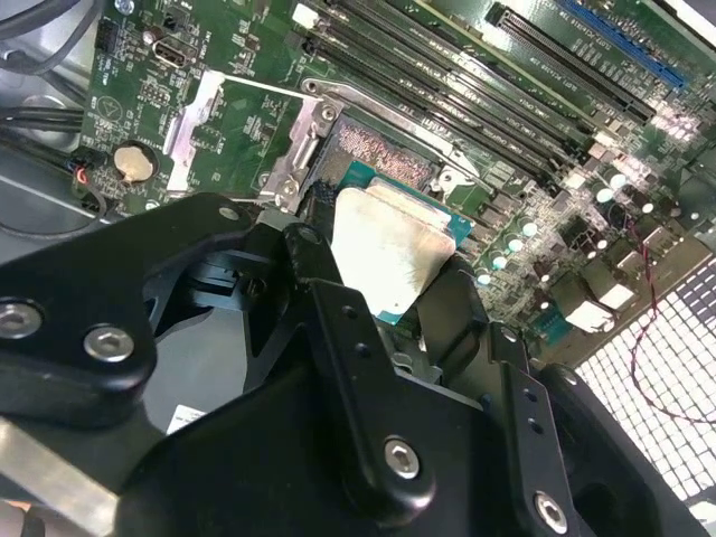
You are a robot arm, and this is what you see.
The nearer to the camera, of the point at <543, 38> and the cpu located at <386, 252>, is the cpu located at <386, 252>.
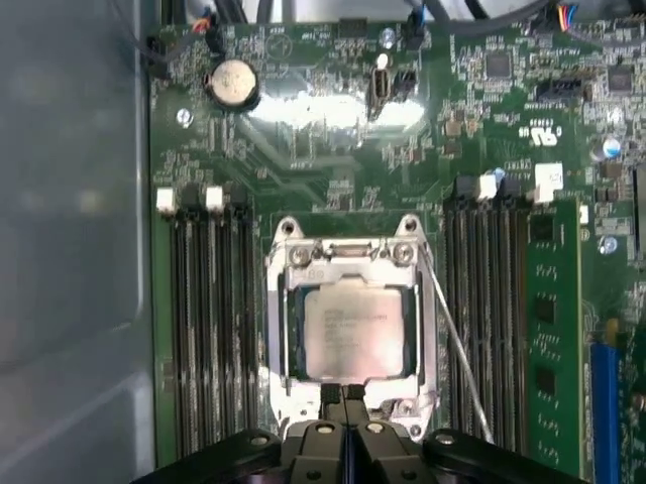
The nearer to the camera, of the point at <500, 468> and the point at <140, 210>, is the point at <500, 468>.
